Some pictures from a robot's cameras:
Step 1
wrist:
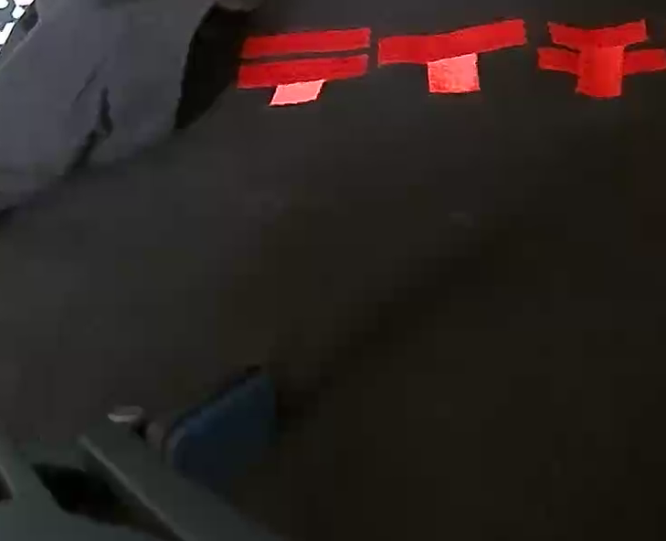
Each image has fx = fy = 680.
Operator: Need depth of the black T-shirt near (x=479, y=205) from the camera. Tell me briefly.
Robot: Estimated at 16.9 centimeters.
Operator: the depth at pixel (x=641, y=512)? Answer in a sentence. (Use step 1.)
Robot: I'd estimate 12.5 centimeters.
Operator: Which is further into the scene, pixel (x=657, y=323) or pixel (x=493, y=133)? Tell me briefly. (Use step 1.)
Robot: Looks like pixel (x=493, y=133).
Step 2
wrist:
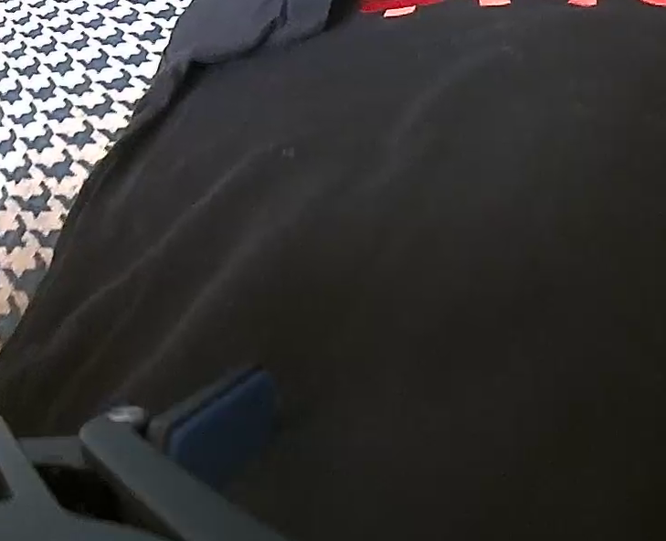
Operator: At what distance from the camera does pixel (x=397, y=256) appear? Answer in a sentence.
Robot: I'd estimate 20.2 centimeters.
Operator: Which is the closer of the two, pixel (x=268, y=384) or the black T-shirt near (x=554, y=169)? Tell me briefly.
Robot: Closer: pixel (x=268, y=384)
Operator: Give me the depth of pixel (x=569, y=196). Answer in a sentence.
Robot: It's roughly 20.5 centimeters from the lens.
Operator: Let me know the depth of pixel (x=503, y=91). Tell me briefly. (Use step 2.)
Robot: About 25.3 centimeters from the camera.
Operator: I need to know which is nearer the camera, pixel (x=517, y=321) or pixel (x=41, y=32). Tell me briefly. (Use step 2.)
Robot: Closer: pixel (x=517, y=321)
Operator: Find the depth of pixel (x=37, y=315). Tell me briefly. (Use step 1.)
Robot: Roughly 17.2 centimeters from the viewpoint.
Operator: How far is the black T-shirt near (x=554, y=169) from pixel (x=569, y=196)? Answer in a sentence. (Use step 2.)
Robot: It's about 1.5 centimeters.
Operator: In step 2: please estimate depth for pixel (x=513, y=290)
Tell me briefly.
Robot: Close to 18.4 centimeters.
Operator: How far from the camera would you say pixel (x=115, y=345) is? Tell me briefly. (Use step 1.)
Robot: Somewhere near 16.5 centimeters.
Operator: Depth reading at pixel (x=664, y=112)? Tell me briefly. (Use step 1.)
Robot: 17.6 centimeters, roughly.
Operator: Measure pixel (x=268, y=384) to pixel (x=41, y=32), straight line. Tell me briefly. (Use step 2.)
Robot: Just about 35.2 centimeters.
